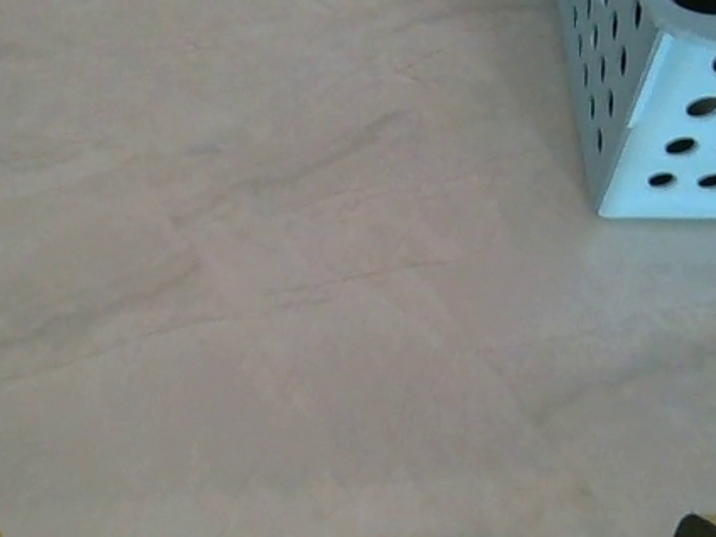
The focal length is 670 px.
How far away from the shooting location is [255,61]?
0.28 metres

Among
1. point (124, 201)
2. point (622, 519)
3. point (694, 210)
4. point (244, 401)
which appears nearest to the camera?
point (622, 519)

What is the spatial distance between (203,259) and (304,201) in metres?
0.04

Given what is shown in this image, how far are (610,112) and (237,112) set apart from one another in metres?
0.14

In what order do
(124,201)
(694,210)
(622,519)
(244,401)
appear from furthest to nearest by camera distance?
(124,201)
(694,210)
(244,401)
(622,519)

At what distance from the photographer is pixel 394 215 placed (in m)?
0.23

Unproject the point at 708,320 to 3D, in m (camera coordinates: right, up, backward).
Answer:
(0.106, -0.016, -0.203)

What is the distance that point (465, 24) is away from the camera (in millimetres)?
284

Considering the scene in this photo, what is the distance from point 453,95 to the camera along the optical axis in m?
0.26

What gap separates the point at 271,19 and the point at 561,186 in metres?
0.15

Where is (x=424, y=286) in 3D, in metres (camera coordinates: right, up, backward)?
(0.021, -0.006, -0.214)

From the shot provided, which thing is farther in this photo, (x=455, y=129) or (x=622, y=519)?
(x=455, y=129)

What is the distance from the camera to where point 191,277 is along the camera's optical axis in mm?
219

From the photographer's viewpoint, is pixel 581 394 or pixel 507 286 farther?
pixel 507 286

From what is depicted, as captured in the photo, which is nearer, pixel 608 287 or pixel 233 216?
pixel 608 287

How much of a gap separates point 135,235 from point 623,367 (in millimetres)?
164

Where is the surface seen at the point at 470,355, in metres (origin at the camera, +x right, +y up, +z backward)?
(0.034, -0.026, -0.200)

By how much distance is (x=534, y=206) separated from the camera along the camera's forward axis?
0.753 feet

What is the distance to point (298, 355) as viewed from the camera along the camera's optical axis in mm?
202

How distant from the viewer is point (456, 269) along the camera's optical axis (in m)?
0.22

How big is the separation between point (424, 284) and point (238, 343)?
0.06m

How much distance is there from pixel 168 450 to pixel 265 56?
16.9 centimetres

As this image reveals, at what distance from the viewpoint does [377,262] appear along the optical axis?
0.22 m
